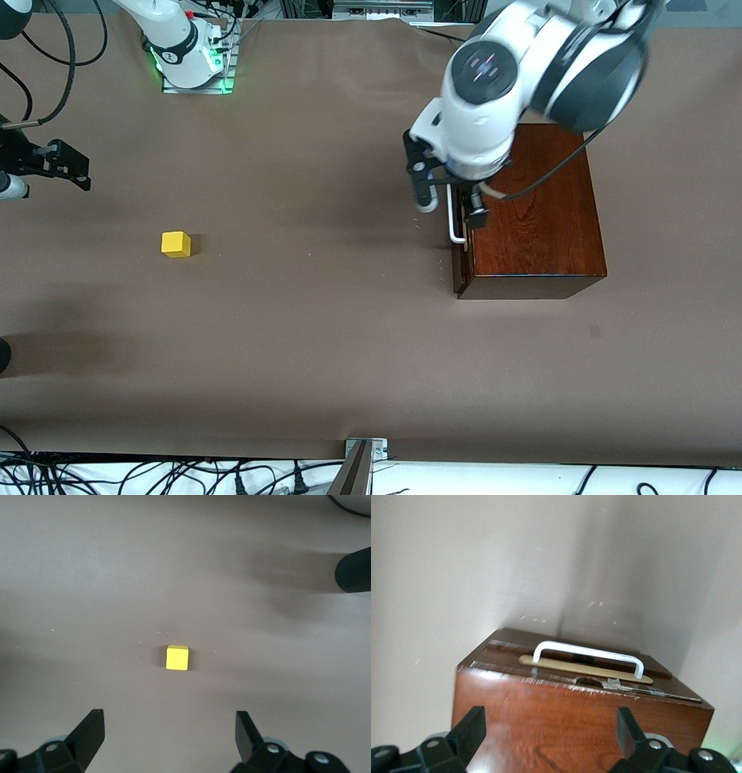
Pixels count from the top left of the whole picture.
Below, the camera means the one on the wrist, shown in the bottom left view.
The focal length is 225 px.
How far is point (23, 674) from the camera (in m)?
0.578
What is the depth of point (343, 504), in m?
0.522
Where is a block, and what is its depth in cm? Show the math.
Location: (178, 658)
Endpoints: (176, 670), (178, 645)
Size in the image = √((178 − 176)² + (670 − 645)²) = 25 px
Real size ≈ 5.7 cm
Depth = focal length × real size ÷ size in the image = 225 × 5.7 ÷ 25 = 51.3 cm
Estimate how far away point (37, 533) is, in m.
0.533
